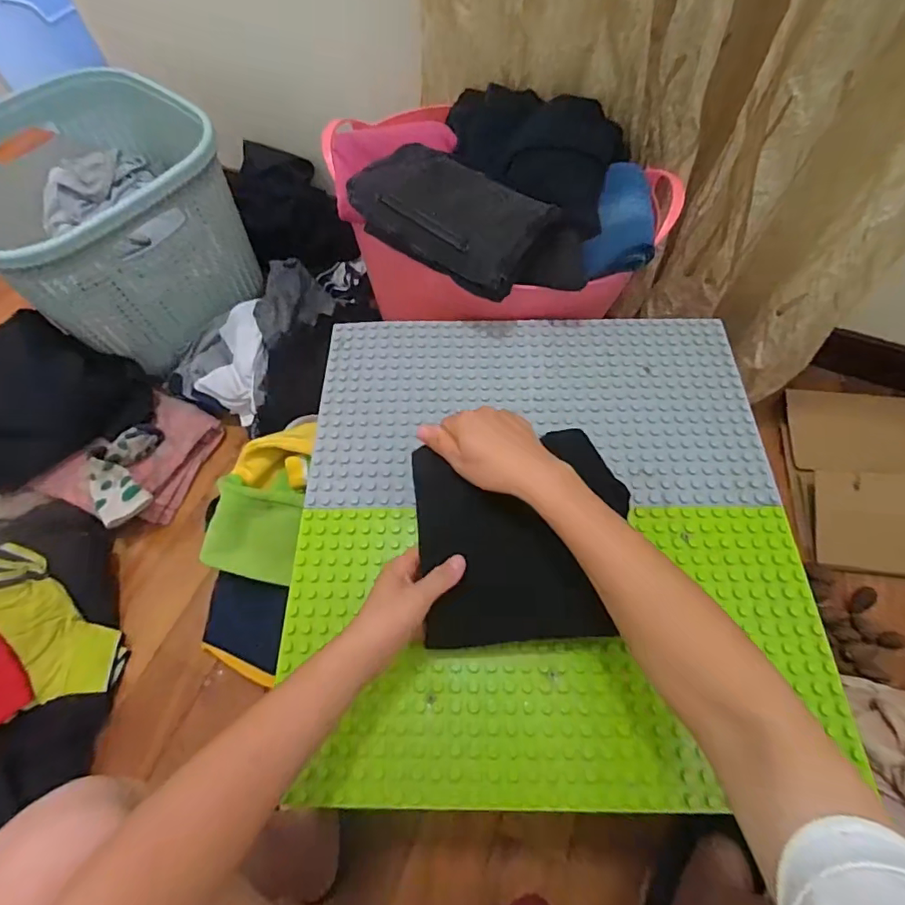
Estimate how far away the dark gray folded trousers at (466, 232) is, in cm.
64.4
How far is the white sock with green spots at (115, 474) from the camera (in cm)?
85.2
